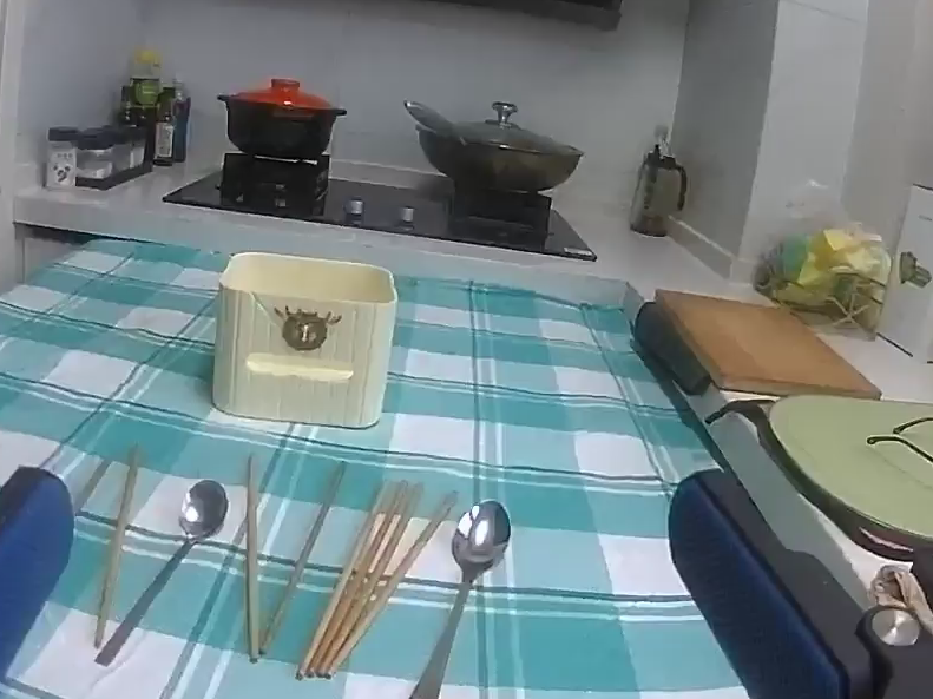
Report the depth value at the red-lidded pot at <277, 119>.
roughly 1.28 m

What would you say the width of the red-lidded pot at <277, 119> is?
roughly 0.20 m

